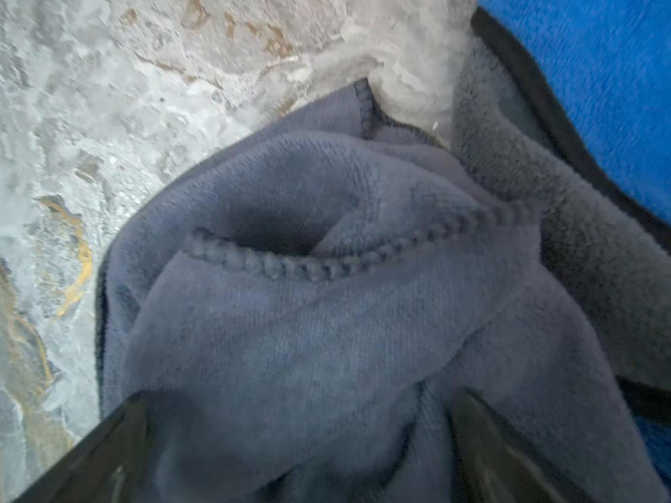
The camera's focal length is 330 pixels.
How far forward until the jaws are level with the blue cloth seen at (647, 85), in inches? roughly 2.3 in
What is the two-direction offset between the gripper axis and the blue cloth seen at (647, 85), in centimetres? right: 11.5 cm, up: 7.7 cm
